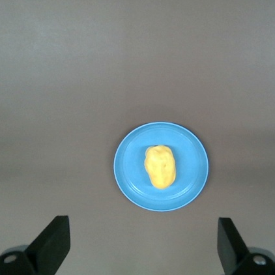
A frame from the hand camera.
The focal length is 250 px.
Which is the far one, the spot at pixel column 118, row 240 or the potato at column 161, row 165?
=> spot at pixel column 118, row 240
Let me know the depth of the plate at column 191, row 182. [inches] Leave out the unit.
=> 21.3
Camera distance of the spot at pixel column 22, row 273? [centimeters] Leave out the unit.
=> 10.4
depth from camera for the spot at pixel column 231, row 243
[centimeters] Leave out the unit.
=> 11.6
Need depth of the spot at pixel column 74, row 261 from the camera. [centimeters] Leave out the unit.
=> 63.4
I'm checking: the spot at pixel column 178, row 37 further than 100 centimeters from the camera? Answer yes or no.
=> No.
